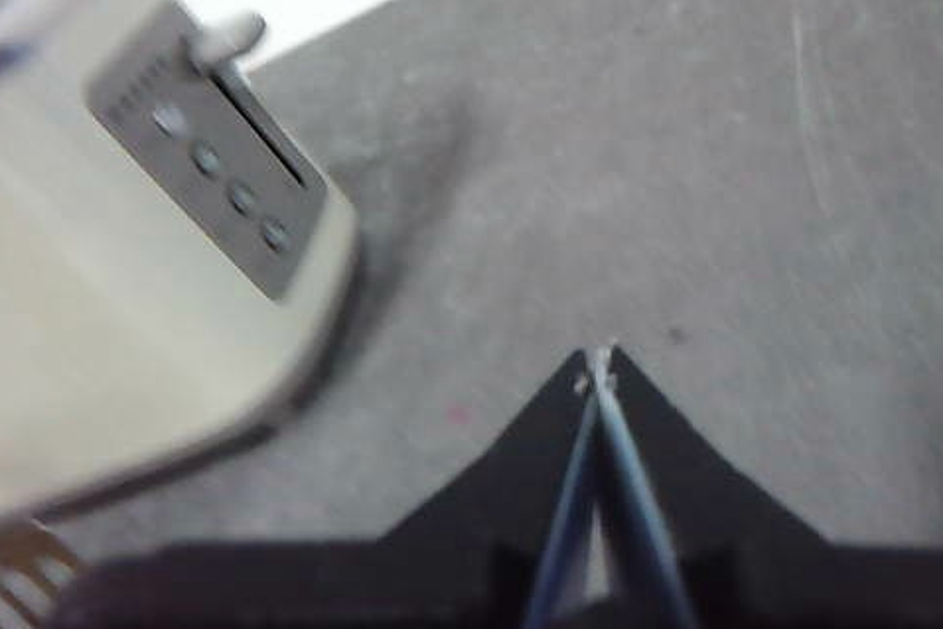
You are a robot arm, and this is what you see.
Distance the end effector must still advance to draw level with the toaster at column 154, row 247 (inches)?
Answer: Looks like 7.5 inches.
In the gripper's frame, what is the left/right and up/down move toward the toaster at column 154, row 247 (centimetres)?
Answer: It's 16.0 centimetres left and 6.1 centimetres down.
